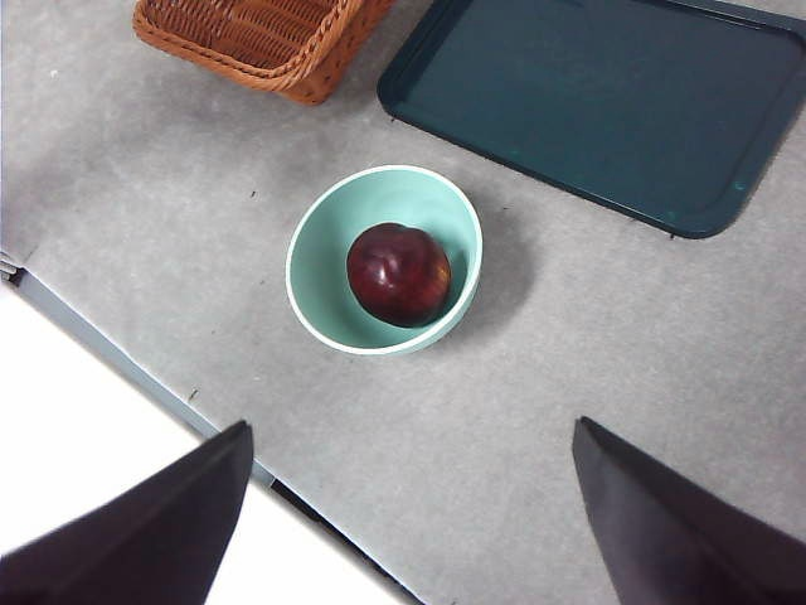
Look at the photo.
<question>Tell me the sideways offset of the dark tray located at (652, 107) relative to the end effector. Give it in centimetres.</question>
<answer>Around 15.6 cm to the right.</answer>
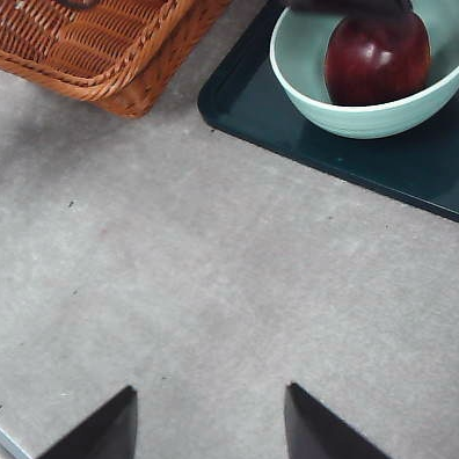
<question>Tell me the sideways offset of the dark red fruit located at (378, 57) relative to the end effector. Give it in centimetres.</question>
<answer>Around 9.5 cm to the right.</answer>
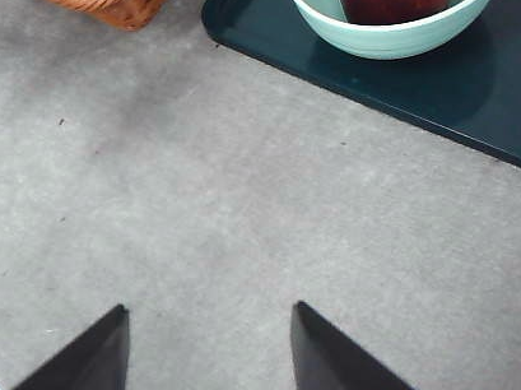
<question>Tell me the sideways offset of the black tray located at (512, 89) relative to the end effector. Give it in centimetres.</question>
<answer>Around 16.5 cm to the right.</answer>
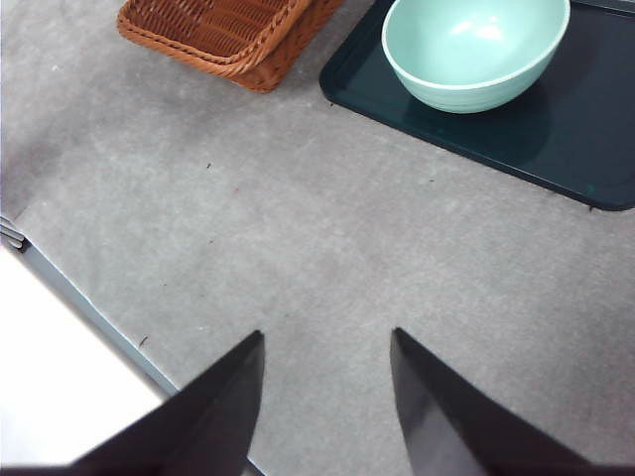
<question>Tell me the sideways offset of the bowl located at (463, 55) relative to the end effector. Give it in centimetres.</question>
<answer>Around 11.0 cm to the right.</answer>
